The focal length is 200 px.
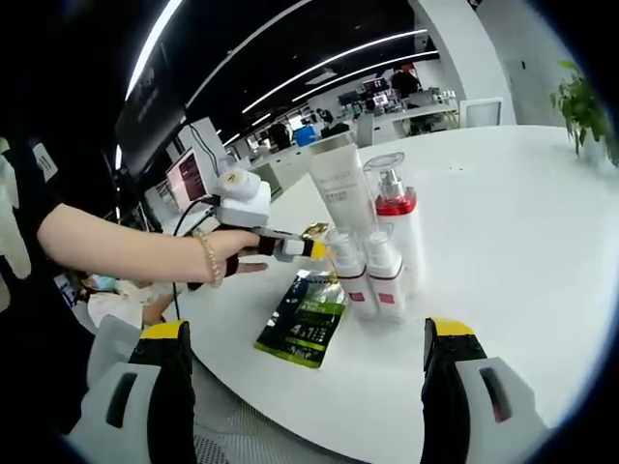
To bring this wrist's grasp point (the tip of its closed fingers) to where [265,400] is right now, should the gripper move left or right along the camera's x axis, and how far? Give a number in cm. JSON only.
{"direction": "left", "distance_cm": 6.0}

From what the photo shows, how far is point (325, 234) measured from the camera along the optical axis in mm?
454

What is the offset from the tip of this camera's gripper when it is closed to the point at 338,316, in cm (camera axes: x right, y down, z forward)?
(3.1, 5.4, 12.0)

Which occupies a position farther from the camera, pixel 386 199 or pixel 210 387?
pixel 210 387

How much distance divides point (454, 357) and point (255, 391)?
238 mm

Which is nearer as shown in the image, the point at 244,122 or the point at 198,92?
the point at 198,92

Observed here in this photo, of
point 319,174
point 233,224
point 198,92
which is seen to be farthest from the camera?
point 198,92

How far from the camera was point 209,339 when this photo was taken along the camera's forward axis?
30.8cm

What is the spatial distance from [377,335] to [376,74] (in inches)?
229.28

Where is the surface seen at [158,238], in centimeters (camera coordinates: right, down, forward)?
(-17.3, 0.6, 19.4)

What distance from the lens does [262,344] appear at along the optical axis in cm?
25.9

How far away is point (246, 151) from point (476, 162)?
5.606m

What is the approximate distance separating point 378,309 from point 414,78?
456.9 centimetres

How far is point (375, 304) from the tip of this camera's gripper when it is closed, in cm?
10.2

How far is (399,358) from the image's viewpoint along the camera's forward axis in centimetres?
16.6

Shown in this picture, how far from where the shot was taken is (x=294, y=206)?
700mm

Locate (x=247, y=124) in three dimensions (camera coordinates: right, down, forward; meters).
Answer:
(-1.630, -2.987, 4.888)

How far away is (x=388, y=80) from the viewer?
11.994 ft

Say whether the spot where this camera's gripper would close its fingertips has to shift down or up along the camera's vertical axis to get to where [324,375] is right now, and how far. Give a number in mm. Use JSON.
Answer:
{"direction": "down", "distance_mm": 103}

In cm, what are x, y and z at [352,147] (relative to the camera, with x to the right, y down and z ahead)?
(4.3, -8.0, 17.7)

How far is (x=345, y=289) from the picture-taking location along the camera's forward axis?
205 millimetres

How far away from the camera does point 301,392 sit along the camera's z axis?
0.176m

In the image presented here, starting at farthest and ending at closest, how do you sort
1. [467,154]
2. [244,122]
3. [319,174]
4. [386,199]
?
[244,122], [467,154], [319,174], [386,199]

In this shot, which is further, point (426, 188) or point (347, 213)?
point (426, 188)

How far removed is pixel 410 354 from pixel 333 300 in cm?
13.6

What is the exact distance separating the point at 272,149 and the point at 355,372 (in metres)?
4.560

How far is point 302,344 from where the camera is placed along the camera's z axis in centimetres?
23.4
